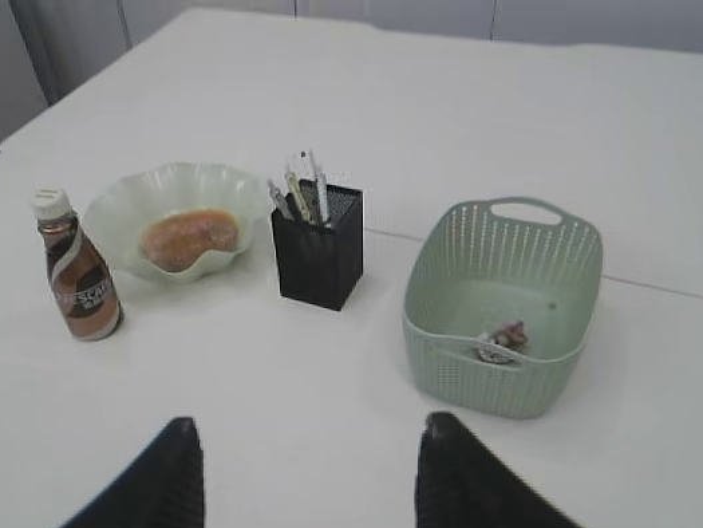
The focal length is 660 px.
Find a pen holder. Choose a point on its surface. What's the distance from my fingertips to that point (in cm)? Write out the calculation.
Where the fingertips would meet: at (305, 434), depth: about 12.1 cm
Pen holder: at (319, 257), depth: about 66.4 cm
Forward = object depth - fingertip depth = 66.4 - 12.1 = 54.3 cm
Right of the fingertips: about 0.9 cm
Down from the fingertips: about -6.4 cm
Total distance = sqrt(forward^2 + right^2 + down^2) = sqrt(54.3^2 + 0.9^2 + (-6.4)^2) = 54.7 cm
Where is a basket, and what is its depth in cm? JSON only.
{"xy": [489, 271], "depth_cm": 70.8}
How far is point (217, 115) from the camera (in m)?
1.064
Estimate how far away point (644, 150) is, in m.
0.877
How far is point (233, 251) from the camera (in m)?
0.756
